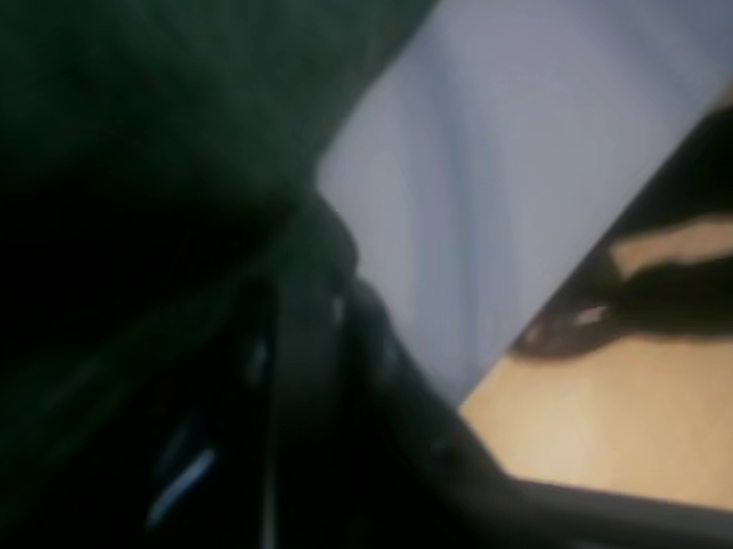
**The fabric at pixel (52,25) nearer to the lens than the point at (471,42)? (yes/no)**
yes

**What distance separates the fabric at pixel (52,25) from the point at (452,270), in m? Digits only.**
0.081

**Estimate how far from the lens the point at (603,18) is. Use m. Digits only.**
0.185

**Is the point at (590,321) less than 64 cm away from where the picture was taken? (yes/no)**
no

